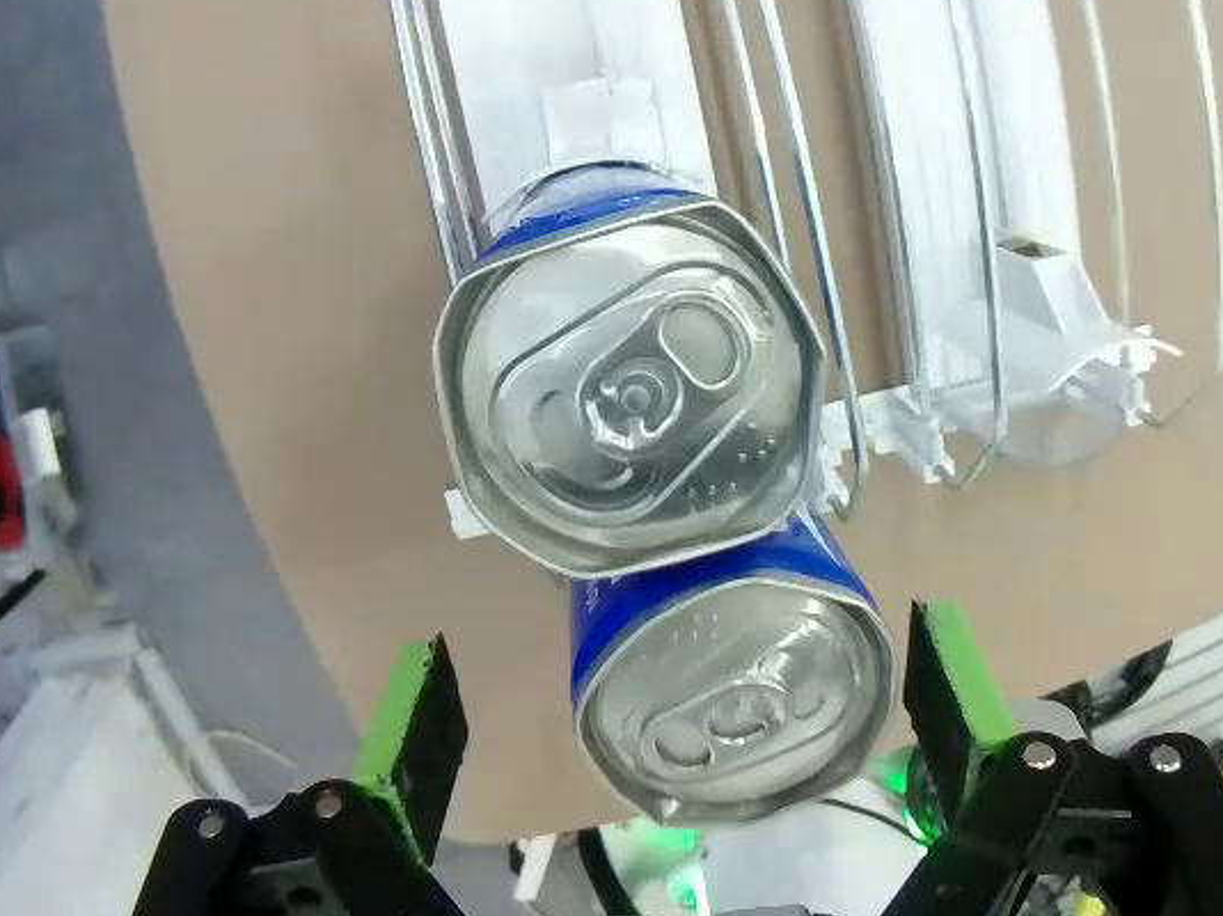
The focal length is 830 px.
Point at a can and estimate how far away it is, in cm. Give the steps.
Position in the image: (734, 669)
Edge pixels: (577, 725), (887, 636)
Size in pixels = √((887 − 577)² + (725 − 636)²) = 323 px
Physical size ≈ 5.0 cm
Depth = focal length × physical size / size in pixels = 830 × 5.0 / 323 = 12.8 cm
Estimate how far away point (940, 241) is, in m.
0.241
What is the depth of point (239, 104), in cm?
21.3
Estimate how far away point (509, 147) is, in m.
0.221
